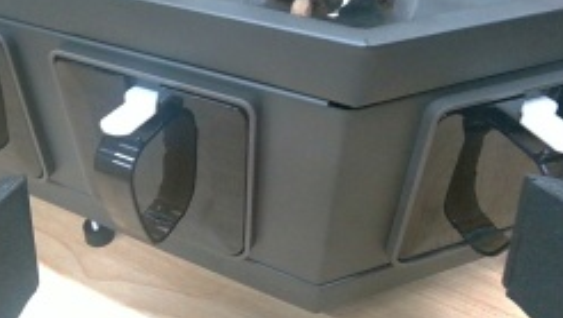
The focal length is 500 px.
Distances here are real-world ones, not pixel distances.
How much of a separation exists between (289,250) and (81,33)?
0.352 ft

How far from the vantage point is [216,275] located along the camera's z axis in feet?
0.791

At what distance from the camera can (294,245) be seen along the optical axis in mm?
184

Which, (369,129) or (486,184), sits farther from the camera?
(486,184)

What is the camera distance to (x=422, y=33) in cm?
13.4

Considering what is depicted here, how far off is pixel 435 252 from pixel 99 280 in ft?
0.505

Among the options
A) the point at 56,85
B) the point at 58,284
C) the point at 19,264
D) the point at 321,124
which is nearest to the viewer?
the point at 19,264

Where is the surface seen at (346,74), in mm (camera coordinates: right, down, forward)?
(17, -22, 134)

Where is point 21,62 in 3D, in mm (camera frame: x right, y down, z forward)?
(-101, -38, 184)

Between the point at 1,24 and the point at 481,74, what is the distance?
0.166 meters

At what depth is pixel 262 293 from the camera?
9.27 inches

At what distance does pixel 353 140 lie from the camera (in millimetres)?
148

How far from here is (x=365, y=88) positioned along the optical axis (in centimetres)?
13.6

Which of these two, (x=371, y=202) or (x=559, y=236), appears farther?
(x=371, y=202)

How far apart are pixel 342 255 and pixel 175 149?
0.235 ft

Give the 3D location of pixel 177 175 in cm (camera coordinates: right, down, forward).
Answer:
(-3.8, 0.6, 17.9)

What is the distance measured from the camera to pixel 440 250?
8.06 inches

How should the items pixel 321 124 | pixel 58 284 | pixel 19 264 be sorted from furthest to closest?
pixel 58 284 > pixel 321 124 > pixel 19 264

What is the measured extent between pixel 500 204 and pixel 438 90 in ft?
0.195

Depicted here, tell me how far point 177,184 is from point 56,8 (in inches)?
2.92

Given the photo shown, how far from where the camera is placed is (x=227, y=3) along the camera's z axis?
0.468 feet

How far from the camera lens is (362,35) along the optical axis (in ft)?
0.429
